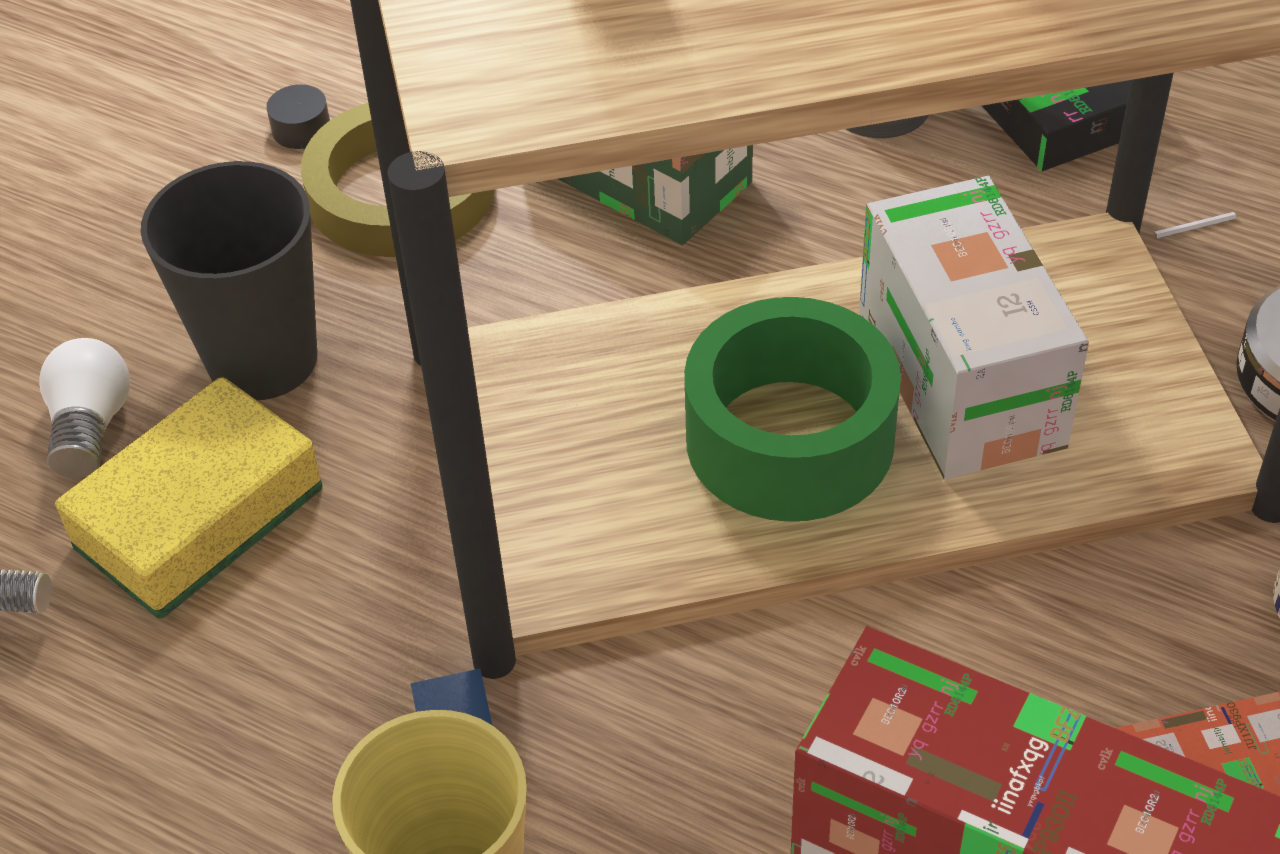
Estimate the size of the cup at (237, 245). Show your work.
True size: about 12.0 cm
Edges: (199, 168), (304, 379)
Size in the image = sqrt((304 - 199)^2 + (379 - 168)^2) = 236 px
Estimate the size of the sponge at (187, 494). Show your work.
True size: about 11.2 cm
Edges: (98, 568), (281, 419)
Size in the image = sqrt((281 - 98)^2 + (568 - 419)^2) = 236 px
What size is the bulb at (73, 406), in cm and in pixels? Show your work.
True size: about 7.1 cm
Edges: (50, 467), (100, 341)
Size in the image = sqrt((100 - 50)^2 + (467 - 341)^2) = 136 px
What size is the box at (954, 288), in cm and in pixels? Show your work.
True size: about 14.3 cm
Edges: (907, 194), (1038, 455)
Size in the image = sqrt((1038 - 907)^2 + (455 - 194)^2) = 292 px
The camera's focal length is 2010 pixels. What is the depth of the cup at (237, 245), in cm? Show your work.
Distance from the camera = focal length * true size / size in the image = 2010 * 12.0 / 236 = 102.2 cm
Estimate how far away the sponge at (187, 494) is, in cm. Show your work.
Distance from the camera = focal length * true size / size in the image = 2010 * 11.2 / 236 = 95.4 cm
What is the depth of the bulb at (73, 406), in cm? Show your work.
Distance from the camera = focal length * true size / size in the image = 2010 * 7.1 / 136 = 104.9 cm
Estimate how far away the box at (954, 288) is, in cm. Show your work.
Distance from the camera = focal length * true size / size in the image = 2010 * 14.3 / 292 = 98.4 cm
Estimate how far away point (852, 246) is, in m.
1.102
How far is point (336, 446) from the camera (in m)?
1.021
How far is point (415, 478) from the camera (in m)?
1.006
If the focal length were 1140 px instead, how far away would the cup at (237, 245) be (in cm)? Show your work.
Distance from the camera = focal length * true size / size in the image = 1140 * 12.0 / 236 = 58.0 cm
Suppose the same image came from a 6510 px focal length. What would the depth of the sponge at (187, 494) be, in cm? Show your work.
Distance from the camera = focal length * true size / size in the image = 6510 * 11.2 / 236 = 308.9 cm
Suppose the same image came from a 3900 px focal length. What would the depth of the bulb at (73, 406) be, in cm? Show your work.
Distance from the camera = focal length * true size / size in the image = 3900 * 7.1 / 136 = 203.6 cm
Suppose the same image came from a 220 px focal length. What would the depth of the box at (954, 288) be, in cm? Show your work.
Distance from the camera = focal length * true size / size in the image = 220 * 14.3 / 292 = 10.8 cm
